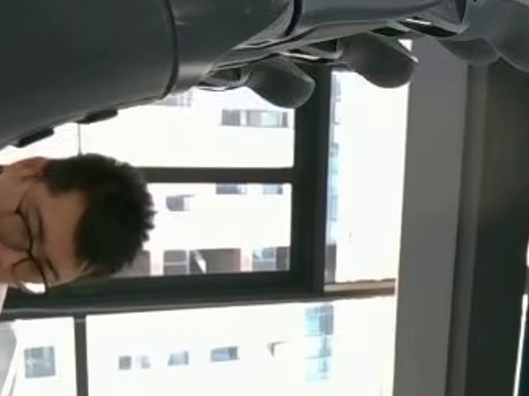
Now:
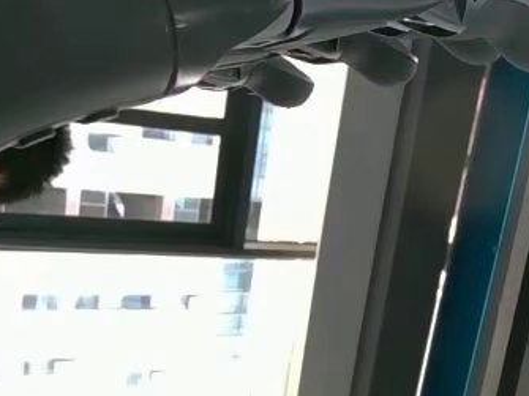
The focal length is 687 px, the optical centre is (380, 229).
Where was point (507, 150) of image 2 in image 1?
out of view
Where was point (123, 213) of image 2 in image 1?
[205, 269]
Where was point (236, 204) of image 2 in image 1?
[312, 249]
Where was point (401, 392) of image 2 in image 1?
out of view
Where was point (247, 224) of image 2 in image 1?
[324, 267]
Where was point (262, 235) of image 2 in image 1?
[340, 276]
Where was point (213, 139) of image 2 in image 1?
[284, 188]
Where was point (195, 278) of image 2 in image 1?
[278, 325]
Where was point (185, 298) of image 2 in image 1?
[271, 346]
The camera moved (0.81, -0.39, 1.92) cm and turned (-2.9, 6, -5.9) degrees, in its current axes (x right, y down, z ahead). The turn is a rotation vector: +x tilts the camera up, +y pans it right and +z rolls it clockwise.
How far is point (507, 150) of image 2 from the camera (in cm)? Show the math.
Same point in image 1: out of view, so can't triangulate
Estimated depth ~ 196.0 cm
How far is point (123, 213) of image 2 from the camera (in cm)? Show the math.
Same point in image 1: (205, 269)
Lens distortion: small
With the camera's turn undone = (205, 269) rotated by (2.9, -6, 5.9) degrees = (125, 212)
Shift in x = 125 - 123 = 2 px, too small to triangulate
Estimated depth ~ 300.4 cm
